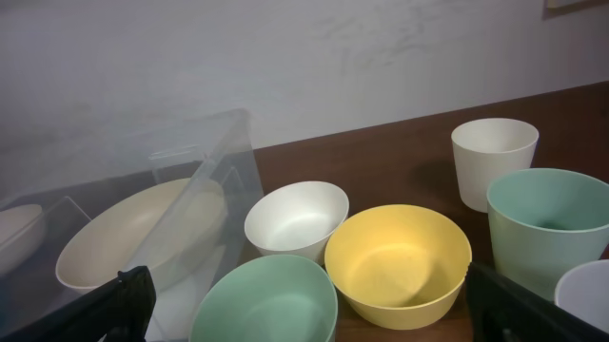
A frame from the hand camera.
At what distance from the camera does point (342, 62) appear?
21.8 in

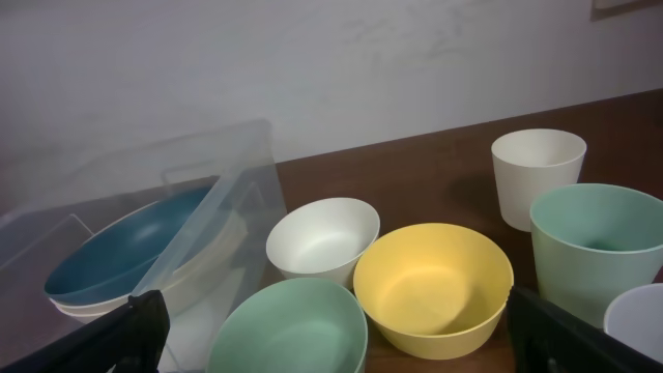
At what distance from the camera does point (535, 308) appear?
3.2 in

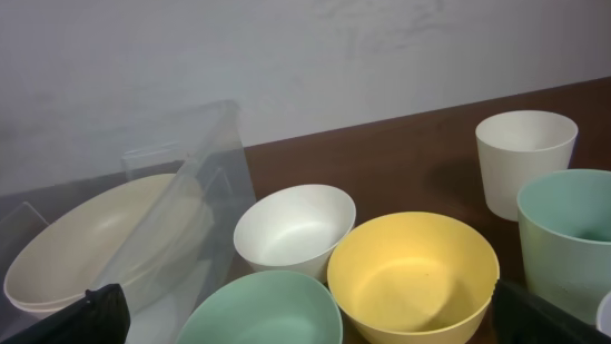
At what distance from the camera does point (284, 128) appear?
24.9 in

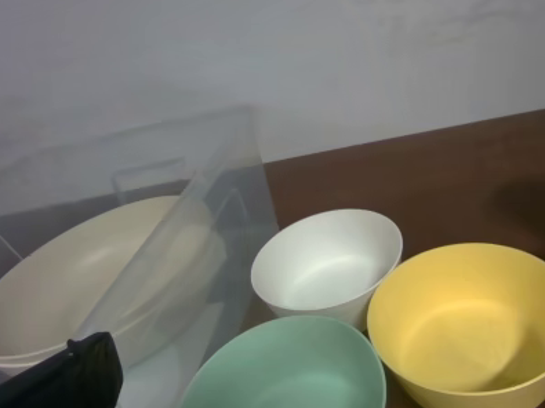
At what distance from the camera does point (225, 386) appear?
11.3 in

